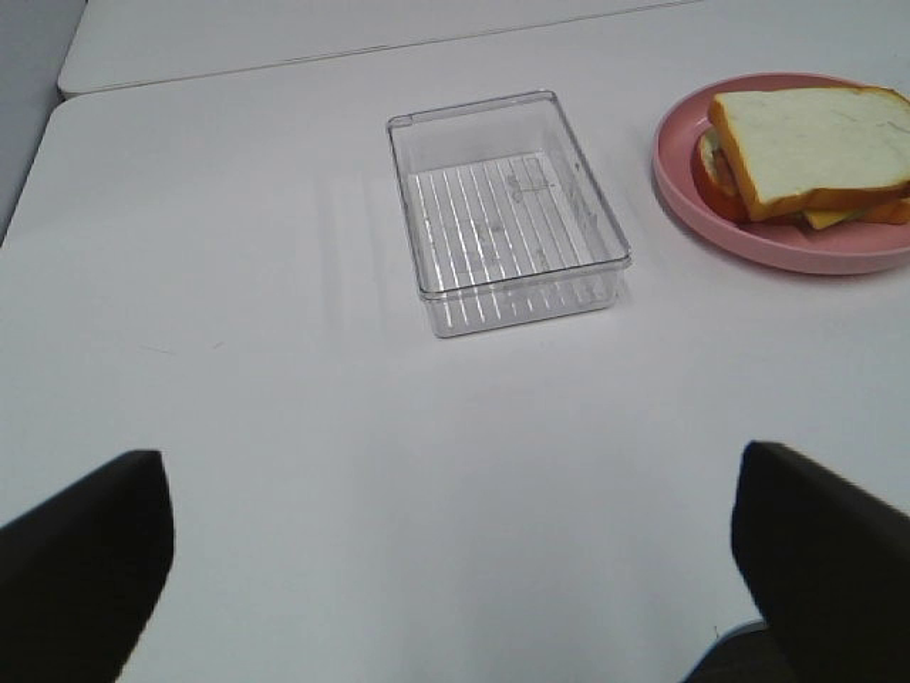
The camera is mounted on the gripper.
> Distance the end effector must still advance to draw even with the pink plate @ (850, 248)?
35.3 centimeters.
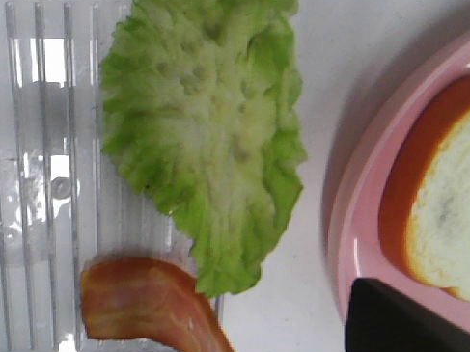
> Distance the end effector must still advance to draw even with the pink plate @ (354, 249)?
10.1 centimeters.
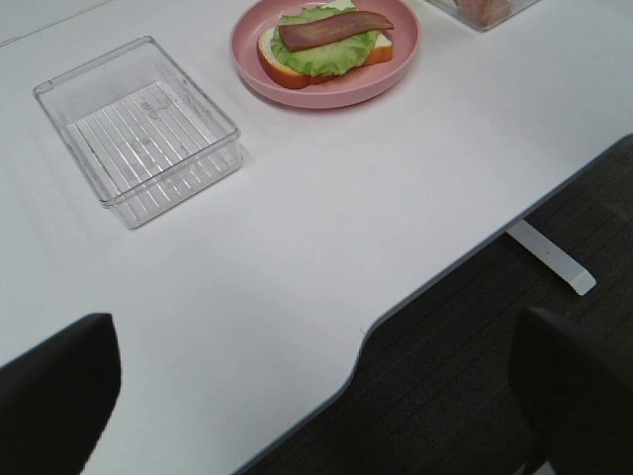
> Distance the end effector must still advance to draw even with the pink plate @ (363, 83)?
43.8 centimeters.
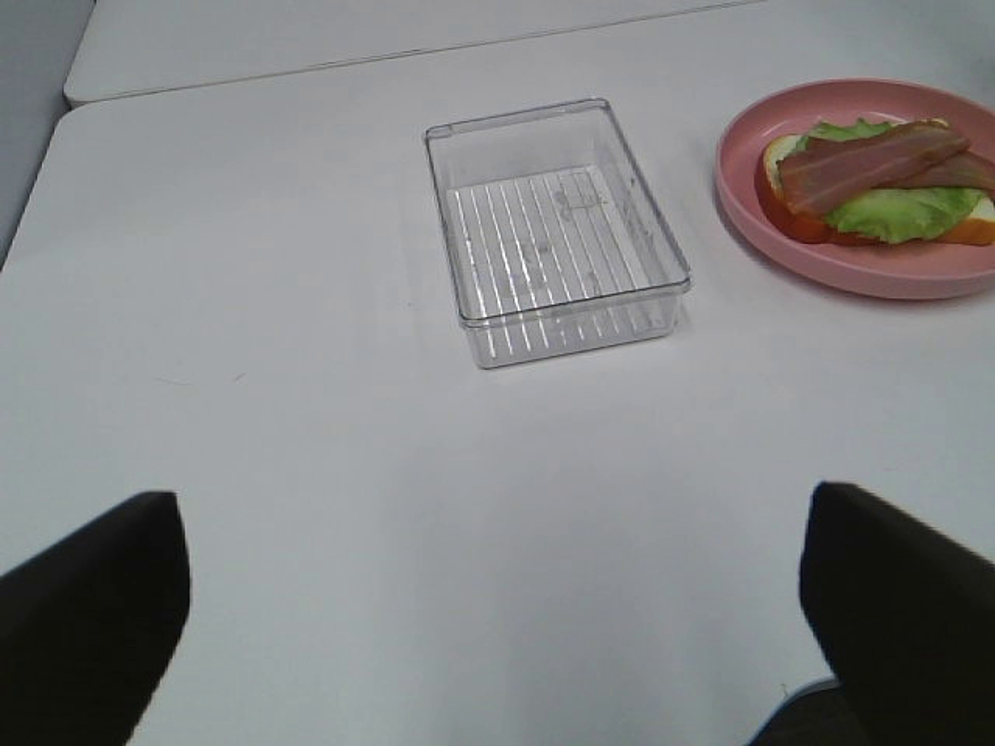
> Distance the end effector must still advance to draw even with the pink plate @ (913, 271)?
35.3 centimeters.
